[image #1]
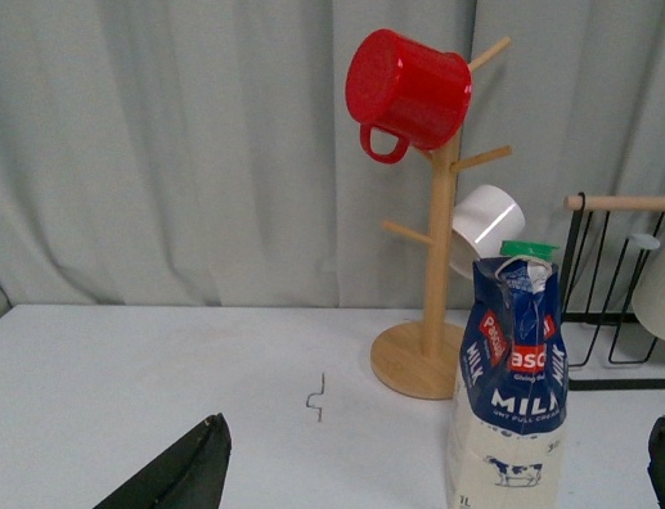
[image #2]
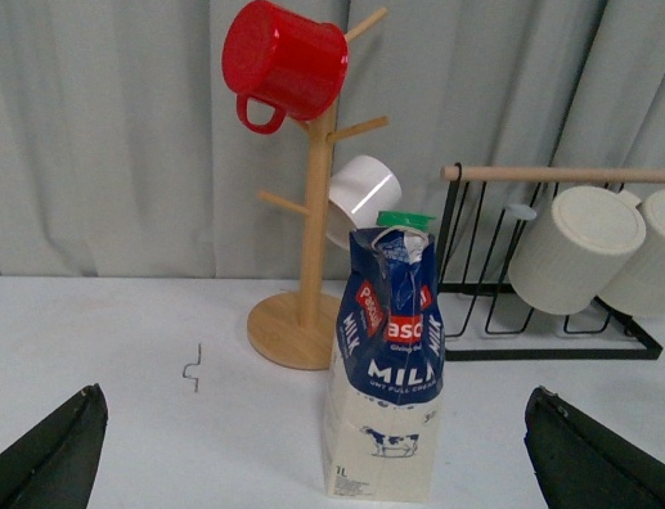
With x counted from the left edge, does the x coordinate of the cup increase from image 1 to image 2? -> No
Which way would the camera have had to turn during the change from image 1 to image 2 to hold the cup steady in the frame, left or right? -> Left
